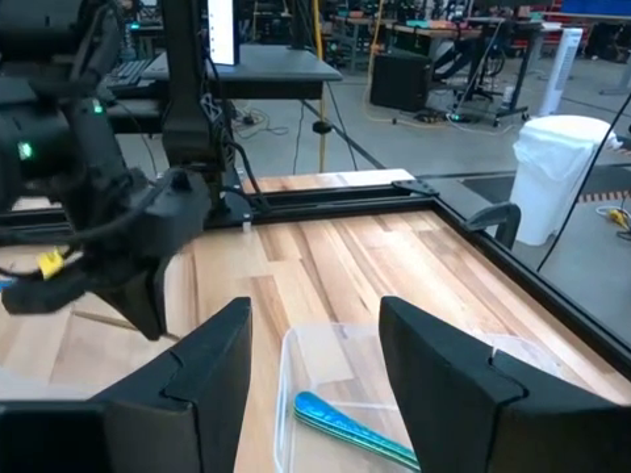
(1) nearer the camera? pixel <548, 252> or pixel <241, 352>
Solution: pixel <241, 352>
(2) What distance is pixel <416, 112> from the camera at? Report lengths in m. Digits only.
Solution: 4.90
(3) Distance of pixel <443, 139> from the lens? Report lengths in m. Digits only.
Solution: 4.11
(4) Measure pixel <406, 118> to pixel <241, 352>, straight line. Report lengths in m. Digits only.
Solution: 4.93
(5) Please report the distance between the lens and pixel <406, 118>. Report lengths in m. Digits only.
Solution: 4.73
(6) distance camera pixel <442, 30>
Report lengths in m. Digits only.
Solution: 4.77
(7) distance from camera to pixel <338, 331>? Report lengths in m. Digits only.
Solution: 0.47
